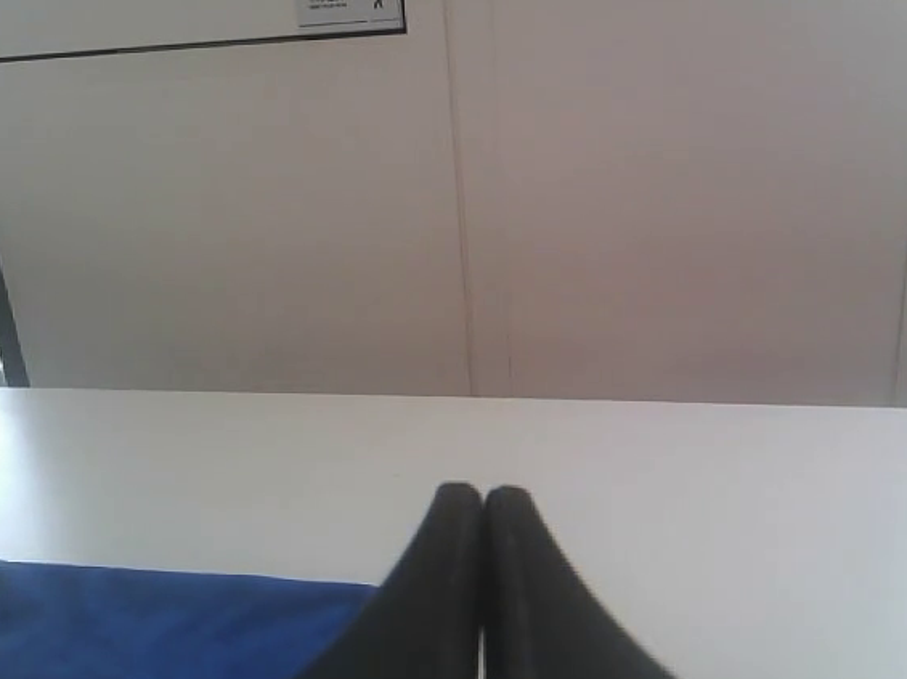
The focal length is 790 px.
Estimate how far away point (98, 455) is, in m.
0.708
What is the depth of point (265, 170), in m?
0.845
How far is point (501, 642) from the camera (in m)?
0.081
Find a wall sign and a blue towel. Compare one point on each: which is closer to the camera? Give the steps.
Wall sign: pixel (320, 16), depth ≈ 78.8 cm
Blue towel: pixel (95, 658), depth ≈ 42.6 cm
Compare the depths: 42.6 < 78.8
Closer to the camera: blue towel
